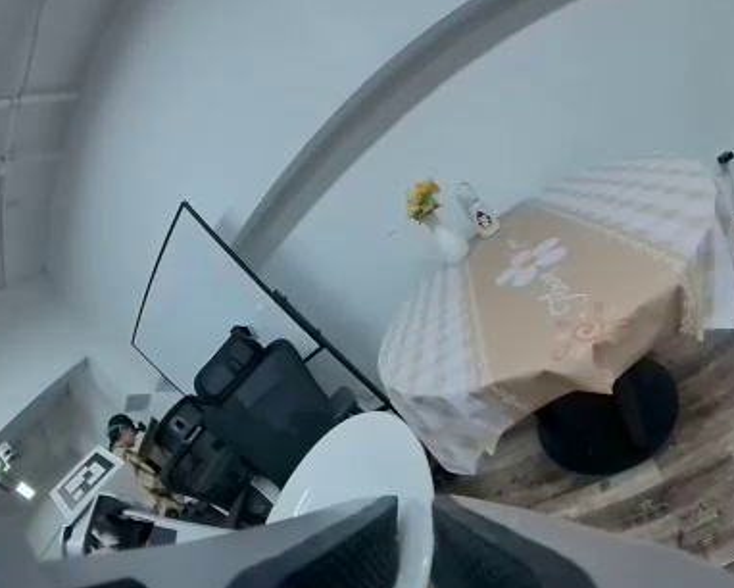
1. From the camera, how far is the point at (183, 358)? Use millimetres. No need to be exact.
Looks like 1652 millimeters.
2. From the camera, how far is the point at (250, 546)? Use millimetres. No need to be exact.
Looks like 57 millimeters.
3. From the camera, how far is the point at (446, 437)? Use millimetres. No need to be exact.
Looks like 531 millimeters.
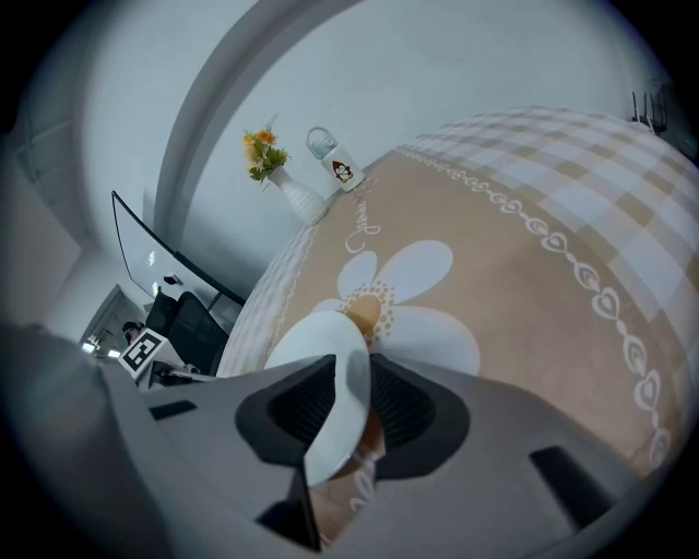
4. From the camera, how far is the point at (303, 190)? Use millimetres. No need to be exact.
Looks like 452 millimeters.
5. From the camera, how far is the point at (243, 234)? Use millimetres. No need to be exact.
Looks like 886 millimeters.
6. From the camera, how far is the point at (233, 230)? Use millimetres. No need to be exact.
Looks like 871 millimeters.
